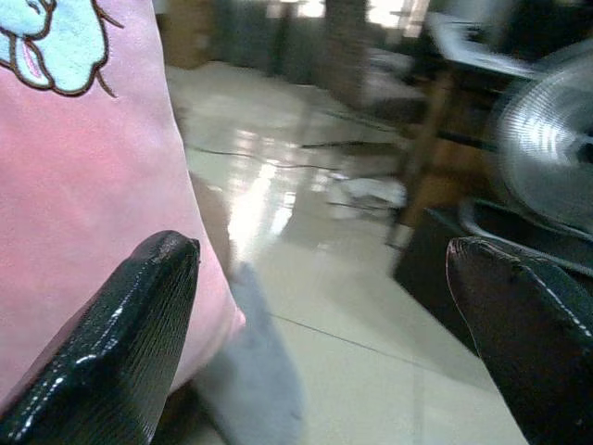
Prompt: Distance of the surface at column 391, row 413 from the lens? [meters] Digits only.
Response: 0.818

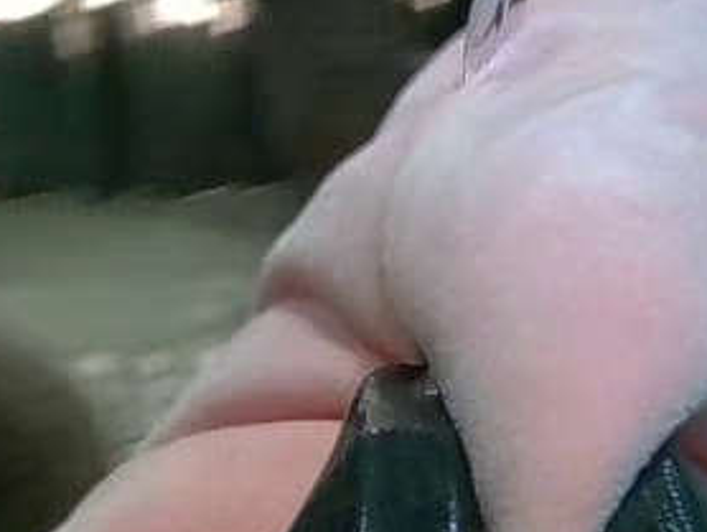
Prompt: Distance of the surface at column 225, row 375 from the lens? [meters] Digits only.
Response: 0.141

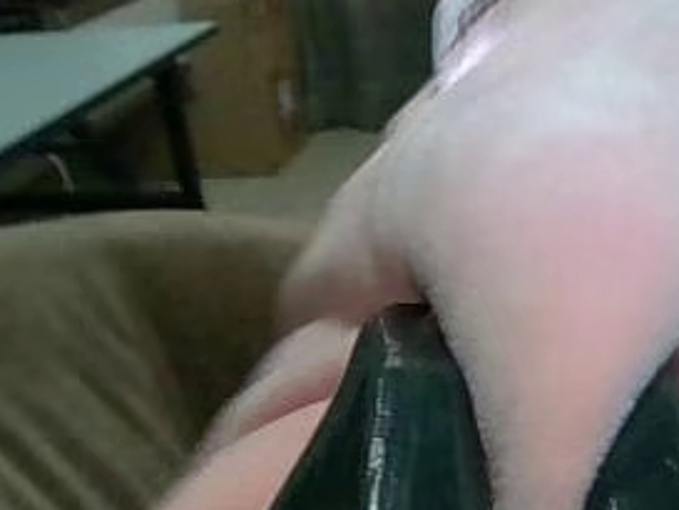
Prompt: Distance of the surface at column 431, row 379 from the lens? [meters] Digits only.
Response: 0.069

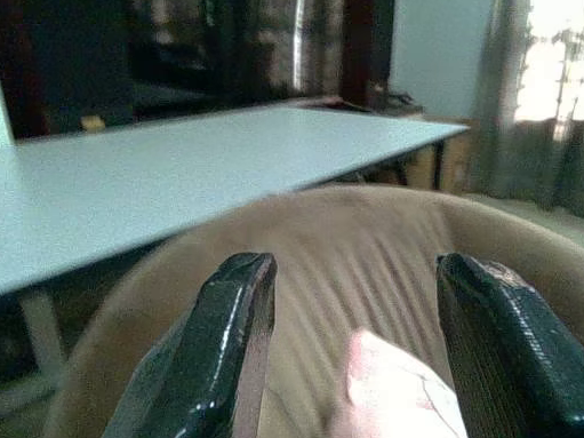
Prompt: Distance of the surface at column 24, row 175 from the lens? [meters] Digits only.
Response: 0.828

